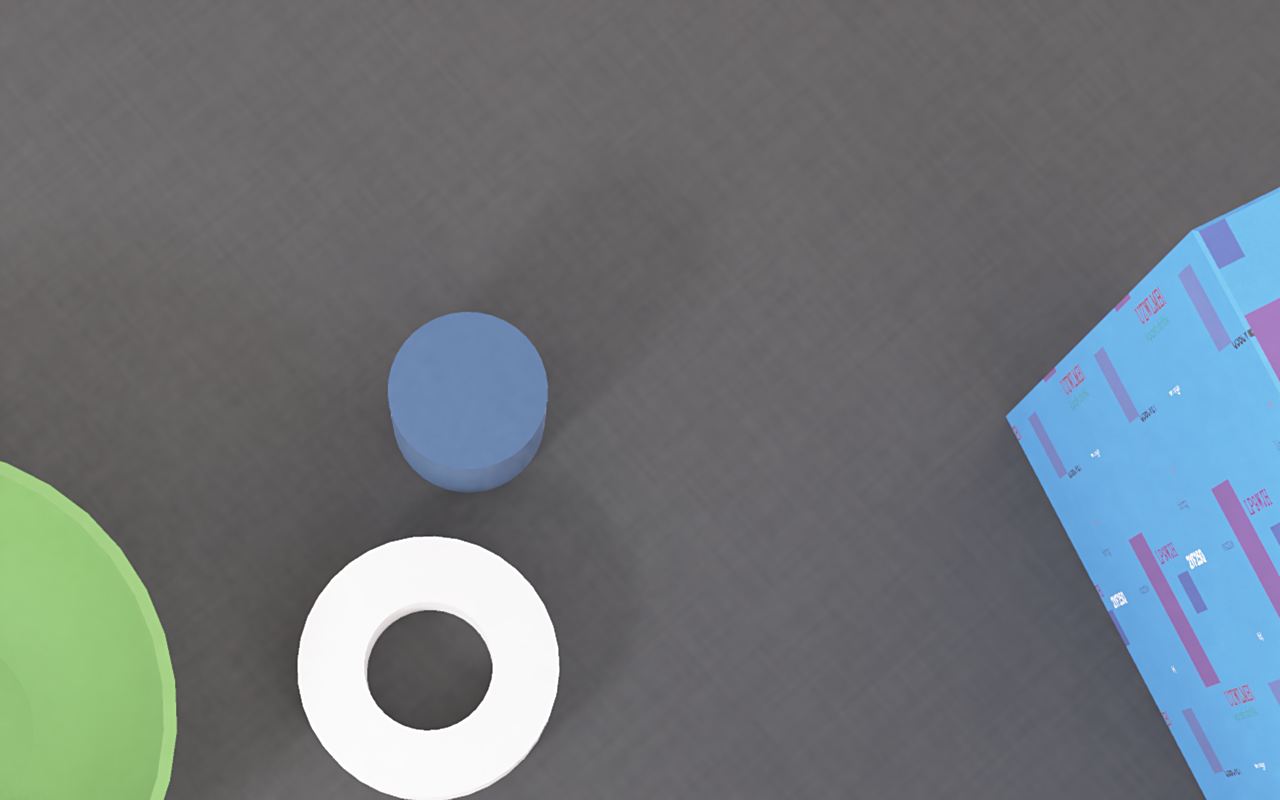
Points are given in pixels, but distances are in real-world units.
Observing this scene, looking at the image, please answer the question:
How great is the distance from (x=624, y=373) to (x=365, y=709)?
4.37 inches

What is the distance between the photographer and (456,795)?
0.731 m

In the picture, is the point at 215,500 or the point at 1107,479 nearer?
the point at 1107,479

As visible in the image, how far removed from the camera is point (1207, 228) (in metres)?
0.562

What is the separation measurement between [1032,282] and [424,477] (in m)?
0.167

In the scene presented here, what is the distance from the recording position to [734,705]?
29.46 inches

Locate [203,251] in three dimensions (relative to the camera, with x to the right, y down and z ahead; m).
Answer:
(-0.113, -0.038, 0.762)

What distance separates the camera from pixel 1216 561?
64.6cm

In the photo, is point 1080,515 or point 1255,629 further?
point 1080,515

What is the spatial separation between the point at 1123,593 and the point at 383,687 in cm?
18.7

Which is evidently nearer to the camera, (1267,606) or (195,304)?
(1267,606)

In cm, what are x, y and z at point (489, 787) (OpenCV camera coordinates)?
(-3.8, 9.8, 74.1)

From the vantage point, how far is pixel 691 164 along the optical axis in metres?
0.773

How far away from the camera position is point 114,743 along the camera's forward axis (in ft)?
2.372

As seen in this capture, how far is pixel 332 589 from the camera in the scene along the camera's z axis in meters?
0.729

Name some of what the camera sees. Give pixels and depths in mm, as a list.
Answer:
- cylinder [468,401]: 719 mm

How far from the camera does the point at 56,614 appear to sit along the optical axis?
73.2 centimetres

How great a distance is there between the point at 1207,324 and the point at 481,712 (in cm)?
22.9
